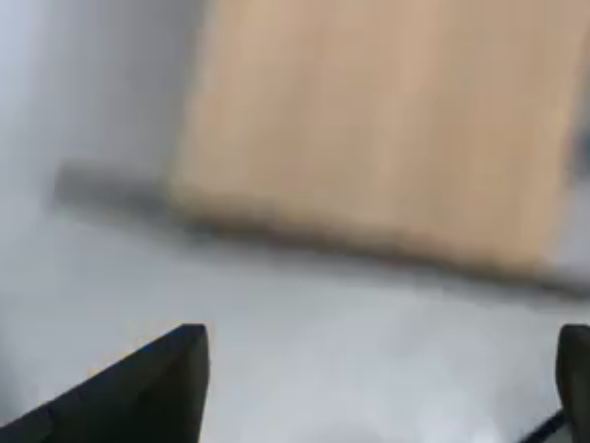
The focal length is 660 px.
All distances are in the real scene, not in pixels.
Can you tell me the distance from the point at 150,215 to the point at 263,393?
0.136 metres

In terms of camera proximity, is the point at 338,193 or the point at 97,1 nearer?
the point at 338,193

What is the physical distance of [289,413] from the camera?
422mm

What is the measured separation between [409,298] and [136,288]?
19.7 centimetres

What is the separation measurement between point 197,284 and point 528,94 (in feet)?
0.673

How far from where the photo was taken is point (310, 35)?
0.716 ft

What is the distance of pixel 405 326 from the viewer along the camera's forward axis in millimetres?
463

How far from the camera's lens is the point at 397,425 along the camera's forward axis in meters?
0.474

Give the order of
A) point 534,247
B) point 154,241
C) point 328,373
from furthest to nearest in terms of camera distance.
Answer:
point 328,373 > point 154,241 > point 534,247

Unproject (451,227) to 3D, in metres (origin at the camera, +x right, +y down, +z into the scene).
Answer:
(0.064, 0.003, 0.264)

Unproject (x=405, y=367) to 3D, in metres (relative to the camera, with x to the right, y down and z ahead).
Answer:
(0.080, 0.106, 0.469)

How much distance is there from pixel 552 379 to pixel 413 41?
43.0cm

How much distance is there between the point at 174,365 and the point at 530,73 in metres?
0.237

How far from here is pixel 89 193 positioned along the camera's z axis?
0.338 m

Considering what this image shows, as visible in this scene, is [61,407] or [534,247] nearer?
[61,407]

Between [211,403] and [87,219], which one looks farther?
[211,403]

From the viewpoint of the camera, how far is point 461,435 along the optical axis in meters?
0.514

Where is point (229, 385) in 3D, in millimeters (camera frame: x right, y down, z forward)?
(-39, 99, 395)

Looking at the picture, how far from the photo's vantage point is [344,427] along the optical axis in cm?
44.7

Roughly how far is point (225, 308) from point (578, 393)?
0.304 metres

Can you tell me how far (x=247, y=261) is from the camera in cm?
39.0

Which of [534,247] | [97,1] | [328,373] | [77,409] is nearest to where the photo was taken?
[77,409]

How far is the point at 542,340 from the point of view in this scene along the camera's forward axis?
1.815ft
